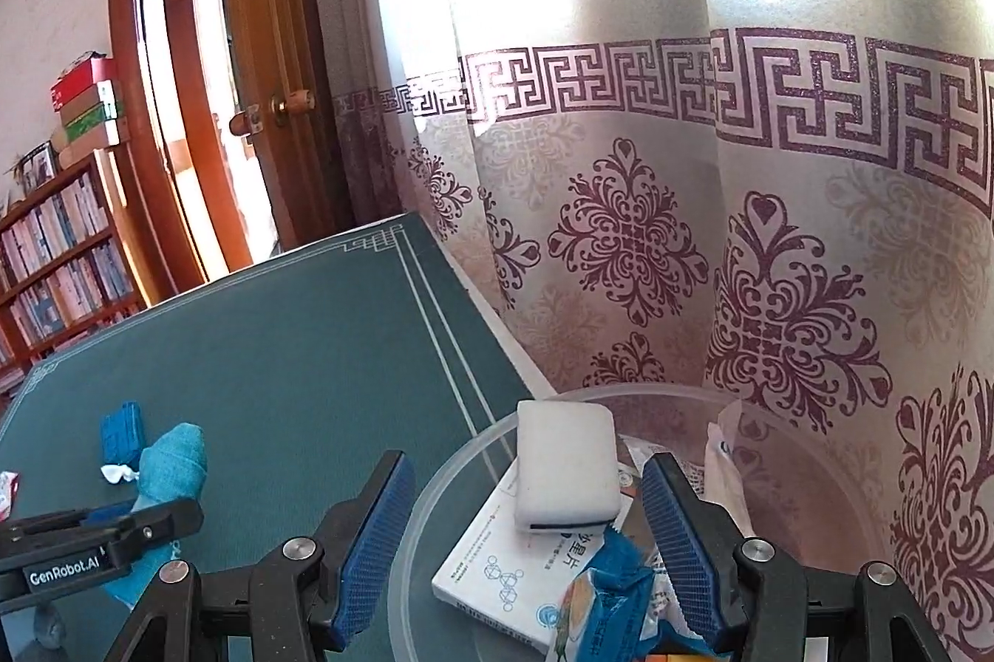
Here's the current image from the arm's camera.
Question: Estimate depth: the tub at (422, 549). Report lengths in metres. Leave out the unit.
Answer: 0.187

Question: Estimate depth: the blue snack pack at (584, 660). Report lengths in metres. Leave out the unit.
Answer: 0.118

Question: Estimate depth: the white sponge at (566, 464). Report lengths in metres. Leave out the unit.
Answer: 0.189

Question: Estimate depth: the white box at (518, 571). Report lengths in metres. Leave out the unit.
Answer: 0.178

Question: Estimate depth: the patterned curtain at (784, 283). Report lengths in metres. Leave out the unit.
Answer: 0.179

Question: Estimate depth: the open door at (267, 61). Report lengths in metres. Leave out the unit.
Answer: 0.645

